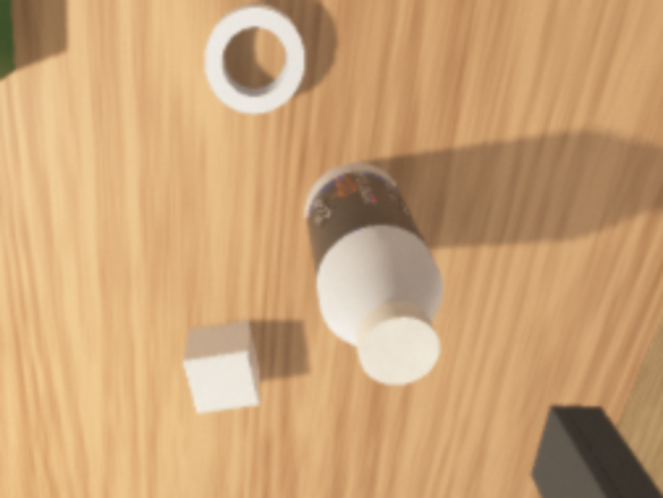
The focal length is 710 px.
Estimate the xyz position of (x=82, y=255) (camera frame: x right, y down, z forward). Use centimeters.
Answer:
(-14.6, 0.3, 40.4)

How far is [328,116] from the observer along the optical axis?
0.388m

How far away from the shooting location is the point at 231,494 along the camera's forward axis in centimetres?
48.8

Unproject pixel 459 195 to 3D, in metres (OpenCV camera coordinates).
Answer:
(0.069, -0.028, 0.413)

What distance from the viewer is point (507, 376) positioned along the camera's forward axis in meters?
0.466

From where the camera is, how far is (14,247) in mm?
398

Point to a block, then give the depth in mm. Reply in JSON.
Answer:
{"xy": [221, 365], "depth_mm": 399}

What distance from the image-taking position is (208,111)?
0.379 metres

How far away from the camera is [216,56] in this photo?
351mm

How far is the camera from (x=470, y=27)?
14.88 inches

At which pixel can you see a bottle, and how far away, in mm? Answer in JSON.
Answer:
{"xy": [373, 271], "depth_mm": 293}

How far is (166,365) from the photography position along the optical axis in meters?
0.440
